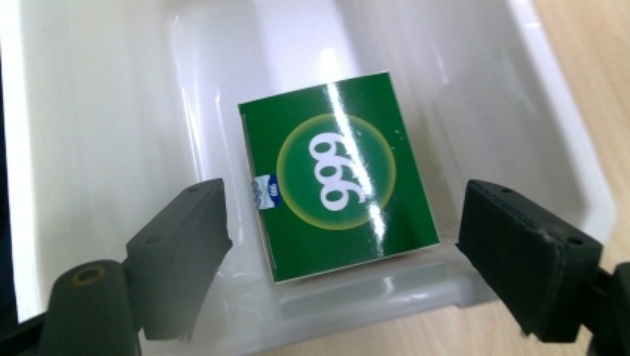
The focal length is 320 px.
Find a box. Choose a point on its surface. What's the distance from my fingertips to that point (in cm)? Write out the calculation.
Where the fingertips would meet: at (340, 196), depth ≈ 11.2 cm
Box: at (346, 218), depth ≈ 14.2 cm
Forward = object depth - fingertip depth = 14.2 - 11.2 = 3.0 cm
Right of the fingertips ≈ 0.5 cm
Down from the fingertips ≈ 1.2 cm
Total distance = sqrt(forward^2 + right^2 + down^2) = sqrt(3.0^2 + 0.5^2 + 1.2^2) = 3.3 cm
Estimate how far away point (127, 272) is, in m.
0.064
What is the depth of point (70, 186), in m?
0.117
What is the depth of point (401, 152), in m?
0.147
